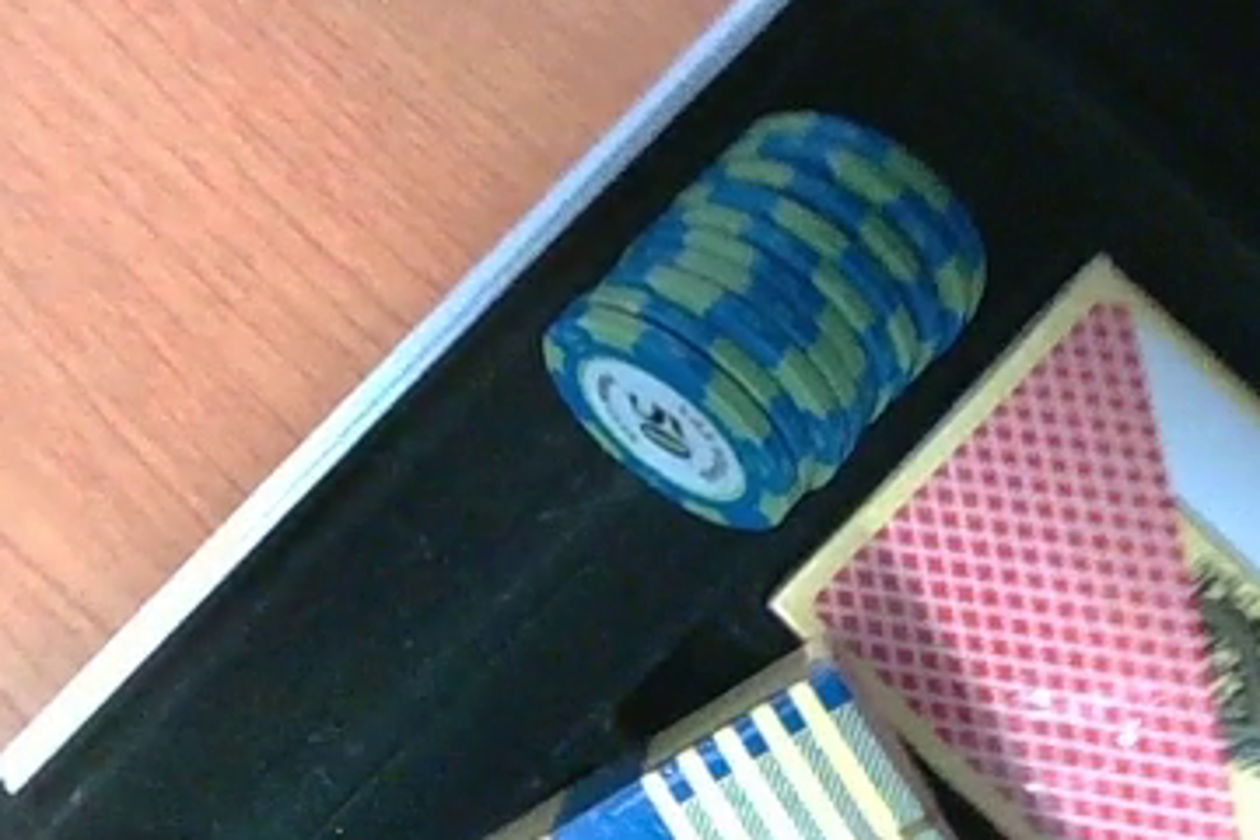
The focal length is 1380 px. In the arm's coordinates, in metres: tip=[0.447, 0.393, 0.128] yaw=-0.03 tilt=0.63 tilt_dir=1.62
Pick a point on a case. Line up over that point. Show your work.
Case: at (453, 614)
Spot straight below the gripper: (702, 666)
Gap right in the picture ≈ -0.036 m
Gap up in the picture ≈ 0.006 m
Picture right, in the arm's axes = (cos(yaw), sin(yaw)) = (cos(-0.03), sin(-0.03)) = (1.000, -0.030)
Picture up, in the arm's axes = (-sin(yaw), cos(yaw)) = (0.030, 1.000)
Move = gap right × picture right + gap up × picture up = -0.036 × (1.000, -0.030) + 0.006 × (0.030, 1.000) = (-0.036, 0.007) m
New position = tip + move = (0.447, 0.393) + (-0.036, 0.007) = (0.411, 0.400) m
Length of the move = √((-0.036)² + 0.007²) = 0.037 m
Lined up before moving (within 0.02 m)? 0.037 ≥ 0.02, so no
